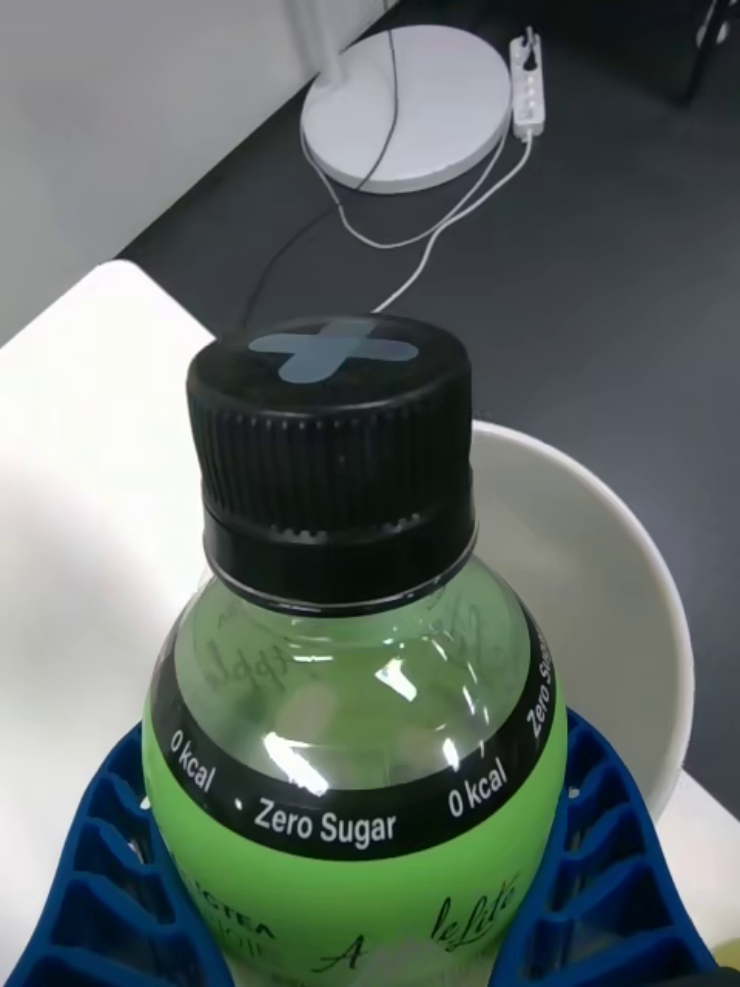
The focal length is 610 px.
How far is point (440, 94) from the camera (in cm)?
163.0
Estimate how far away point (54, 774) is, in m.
0.490
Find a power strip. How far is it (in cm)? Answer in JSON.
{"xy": [524, 56], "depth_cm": 162.3}
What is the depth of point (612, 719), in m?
0.283
